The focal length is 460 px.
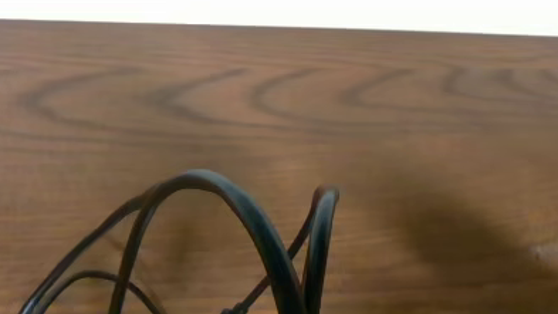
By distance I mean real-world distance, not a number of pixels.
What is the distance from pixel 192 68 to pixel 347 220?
0.715ft

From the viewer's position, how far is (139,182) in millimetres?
400

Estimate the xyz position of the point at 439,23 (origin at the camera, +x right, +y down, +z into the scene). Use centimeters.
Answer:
(20.4, -16.9, 58.7)

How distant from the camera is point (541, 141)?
53.5 cm

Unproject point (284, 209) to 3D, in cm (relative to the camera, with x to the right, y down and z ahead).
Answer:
(0.6, 4.8, 41.4)

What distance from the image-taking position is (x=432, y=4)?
0.56 meters

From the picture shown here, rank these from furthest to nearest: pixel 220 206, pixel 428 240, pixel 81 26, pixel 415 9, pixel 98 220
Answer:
pixel 415 9
pixel 81 26
pixel 428 240
pixel 220 206
pixel 98 220

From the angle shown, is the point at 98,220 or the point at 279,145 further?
the point at 279,145

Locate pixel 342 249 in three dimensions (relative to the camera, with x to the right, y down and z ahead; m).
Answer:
(0.057, 0.082, 0.405)

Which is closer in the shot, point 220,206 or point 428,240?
point 220,206

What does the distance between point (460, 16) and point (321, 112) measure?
0.25m

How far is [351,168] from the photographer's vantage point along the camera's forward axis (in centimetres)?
45.4

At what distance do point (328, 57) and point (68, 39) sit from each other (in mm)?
268

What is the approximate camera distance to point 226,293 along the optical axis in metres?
0.36

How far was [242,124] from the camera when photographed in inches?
17.92

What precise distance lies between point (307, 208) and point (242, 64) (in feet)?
0.57

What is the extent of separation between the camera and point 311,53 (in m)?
0.53

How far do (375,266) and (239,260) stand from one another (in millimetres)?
122

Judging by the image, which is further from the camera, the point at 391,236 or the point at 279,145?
the point at 279,145

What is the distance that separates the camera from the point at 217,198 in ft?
1.33

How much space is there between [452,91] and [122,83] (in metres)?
0.37

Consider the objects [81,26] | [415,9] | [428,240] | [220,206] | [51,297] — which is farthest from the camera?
[415,9]

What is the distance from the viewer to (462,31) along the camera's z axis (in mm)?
611
